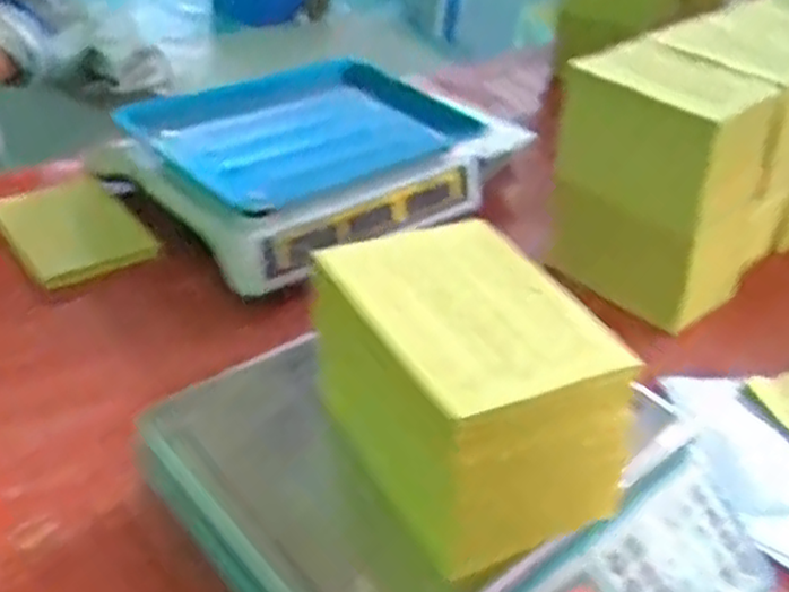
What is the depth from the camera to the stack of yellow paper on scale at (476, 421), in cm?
49.9
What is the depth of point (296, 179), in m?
0.832
